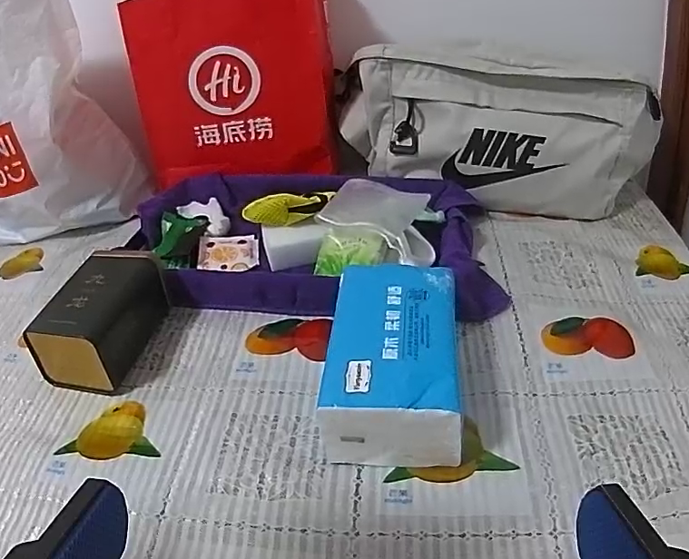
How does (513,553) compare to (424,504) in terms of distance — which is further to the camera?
(424,504)

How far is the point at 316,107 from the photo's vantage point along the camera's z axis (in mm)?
632

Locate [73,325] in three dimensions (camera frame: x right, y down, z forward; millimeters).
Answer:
(-211, 32, 400)

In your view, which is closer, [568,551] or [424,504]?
[568,551]

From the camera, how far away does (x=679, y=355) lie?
41.2 cm

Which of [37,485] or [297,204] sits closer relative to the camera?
[37,485]

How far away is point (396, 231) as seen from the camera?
20.23 inches

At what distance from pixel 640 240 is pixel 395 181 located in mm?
288

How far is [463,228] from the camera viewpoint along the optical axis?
1.779 ft

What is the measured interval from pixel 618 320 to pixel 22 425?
1.710 ft

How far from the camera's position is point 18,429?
0.395 metres

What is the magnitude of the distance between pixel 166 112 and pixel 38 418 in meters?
0.393

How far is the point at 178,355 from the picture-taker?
1.501 ft

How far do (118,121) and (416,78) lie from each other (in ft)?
1.385

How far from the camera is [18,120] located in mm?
540

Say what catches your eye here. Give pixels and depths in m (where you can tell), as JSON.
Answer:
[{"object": "fruit-print table", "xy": [341, 528], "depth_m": 0.312}, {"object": "purple cloth", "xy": [242, 292], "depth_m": 0.492}, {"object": "green packet", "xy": [346, 253]}, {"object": "white Miniso bag", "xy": [19, 120], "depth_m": 0.540}, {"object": "dark green tin", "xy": [95, 314], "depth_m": 0.409}, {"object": "red paper bag", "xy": [232, 83], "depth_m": 0.612}]

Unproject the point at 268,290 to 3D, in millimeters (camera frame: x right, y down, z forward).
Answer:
(-66, 10, 486)

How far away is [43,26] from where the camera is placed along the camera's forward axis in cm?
51.2
